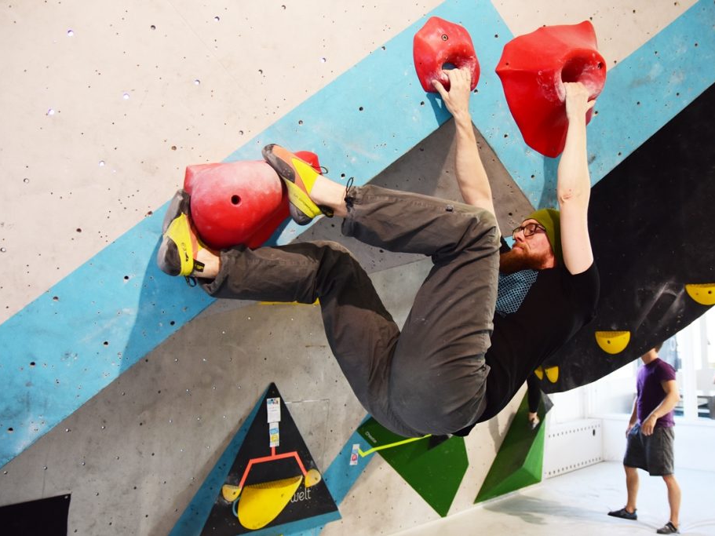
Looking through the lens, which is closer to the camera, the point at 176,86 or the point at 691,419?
the point at 176,86

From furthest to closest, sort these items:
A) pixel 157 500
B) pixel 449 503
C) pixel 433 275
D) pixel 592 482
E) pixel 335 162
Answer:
1. pixel 592 482
2. pixel 449 503
3. pixel 157 500
4. pixel 335 162
5. pixel 433 275

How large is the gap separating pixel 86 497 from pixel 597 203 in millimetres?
2554

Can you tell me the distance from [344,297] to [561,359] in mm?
1768

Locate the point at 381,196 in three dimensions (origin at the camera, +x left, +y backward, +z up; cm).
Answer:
(-6, -132, 17)

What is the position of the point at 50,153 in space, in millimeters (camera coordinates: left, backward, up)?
(775, -1413, 290)

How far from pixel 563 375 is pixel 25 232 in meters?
2.42

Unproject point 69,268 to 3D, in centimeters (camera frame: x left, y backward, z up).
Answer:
(73, -142, 0)

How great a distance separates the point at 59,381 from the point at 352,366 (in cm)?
74

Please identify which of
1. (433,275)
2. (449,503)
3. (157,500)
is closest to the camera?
(433,275)

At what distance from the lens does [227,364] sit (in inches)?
95.9

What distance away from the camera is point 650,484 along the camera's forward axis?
472 centimetres

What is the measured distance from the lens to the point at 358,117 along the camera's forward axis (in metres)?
1.67

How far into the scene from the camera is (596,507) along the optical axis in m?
4.09

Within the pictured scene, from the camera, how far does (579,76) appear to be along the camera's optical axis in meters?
1.83

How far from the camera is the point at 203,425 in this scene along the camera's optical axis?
7.74ft

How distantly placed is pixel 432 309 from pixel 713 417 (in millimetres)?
5524

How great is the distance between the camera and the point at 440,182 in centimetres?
228

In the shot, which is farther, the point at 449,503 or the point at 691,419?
the point at 691,419

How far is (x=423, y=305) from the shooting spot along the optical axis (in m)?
1.33

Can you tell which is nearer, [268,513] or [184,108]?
[184,108]

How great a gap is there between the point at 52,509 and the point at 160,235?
1198 millimetres

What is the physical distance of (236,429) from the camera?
244 centimetres
